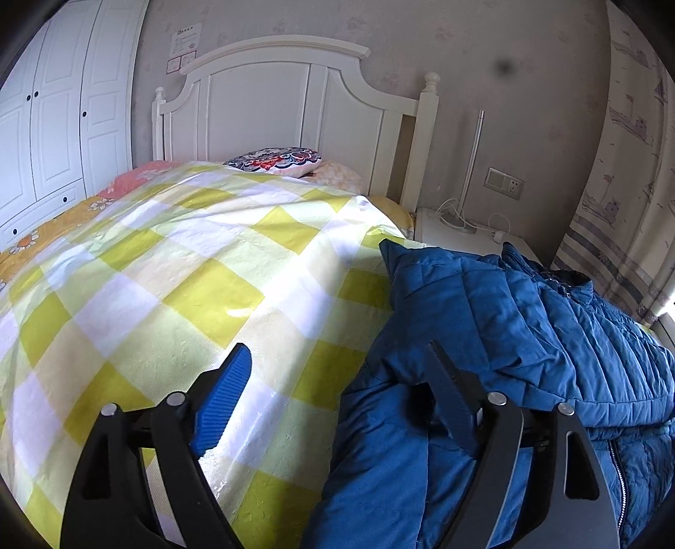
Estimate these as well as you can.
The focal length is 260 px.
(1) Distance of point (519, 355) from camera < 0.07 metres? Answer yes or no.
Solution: no
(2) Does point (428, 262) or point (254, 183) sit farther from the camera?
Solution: point (254, 183)
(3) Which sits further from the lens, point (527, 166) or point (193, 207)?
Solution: point (527, 166)
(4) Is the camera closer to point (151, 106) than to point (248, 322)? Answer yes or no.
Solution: no
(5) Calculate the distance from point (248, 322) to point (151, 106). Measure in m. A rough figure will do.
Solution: 1.74 metres
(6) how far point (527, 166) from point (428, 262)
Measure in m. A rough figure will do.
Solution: 0.98 metres
